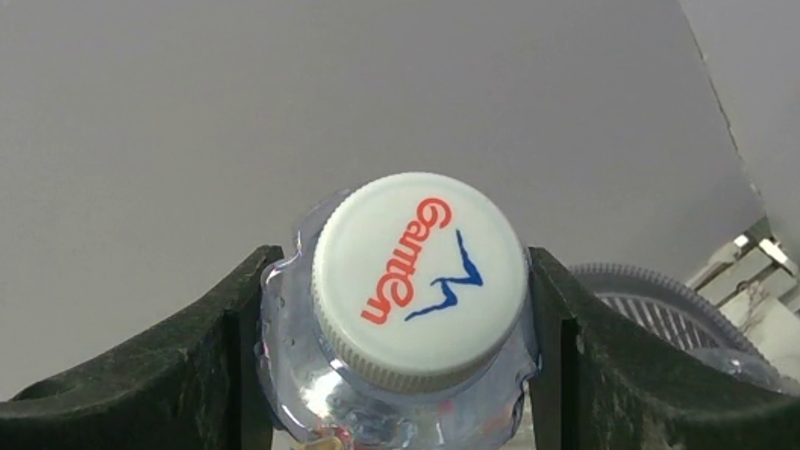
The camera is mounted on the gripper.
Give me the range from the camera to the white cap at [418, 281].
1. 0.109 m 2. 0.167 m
1
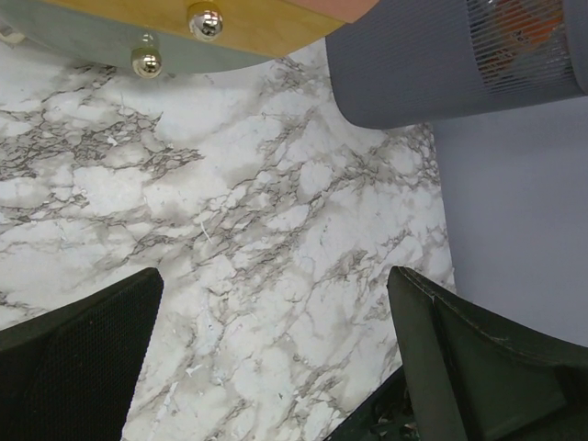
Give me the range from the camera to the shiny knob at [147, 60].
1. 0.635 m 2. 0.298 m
2
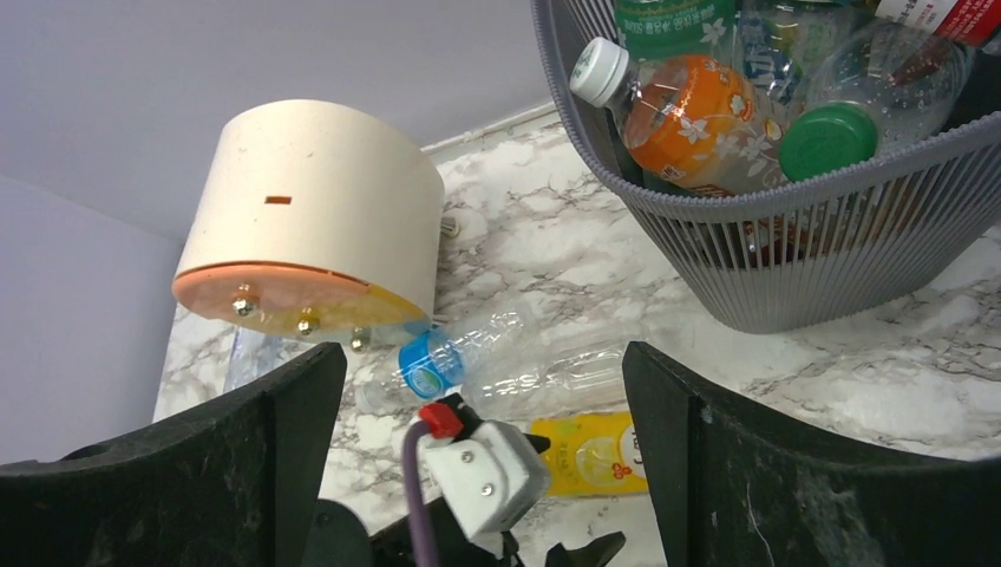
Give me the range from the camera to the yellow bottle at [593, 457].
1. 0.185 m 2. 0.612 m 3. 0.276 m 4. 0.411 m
4
